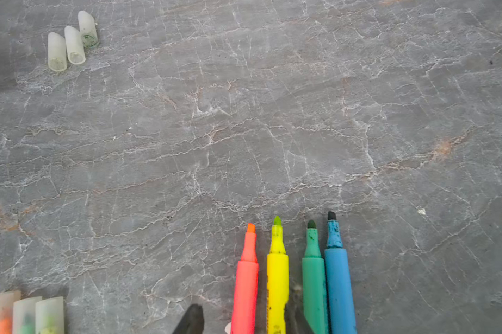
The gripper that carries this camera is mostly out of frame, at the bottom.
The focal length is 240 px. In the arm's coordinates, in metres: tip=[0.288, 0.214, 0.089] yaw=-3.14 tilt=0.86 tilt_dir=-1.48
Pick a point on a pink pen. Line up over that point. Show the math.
Pink pen: at (243, 308)
Spot straight below the gripper: (248, 305)
Offset right in the picture ≈ -0.003 m
Offset up in the picture ≈ -0.002 m
Picture right, in the arm's axes = (cos(yaw), sin(yaw)) = (cos(-3.14), sin(-3.14)) = (-1.000, -0.002)
Picture up, in the arm's axes = (-sin(yaw), cos(yaw)) = (0.002, -1.000)
Move = offset right · picture right + offset up · picture up = -0.003 · (-1.000, -0.002) + (-0.002) · (0.002, -1.000) = (0.003, 0.002) m
Target = tip + move = (0.288, 0.214) + (0.003, 0.002) = (0.291, 0.216) m
Length of the move = √(0.003² + 0.002²) = 0.004 m
Lined up to begin with (within 0.02 m)? 0.004 < 0.02, so yes
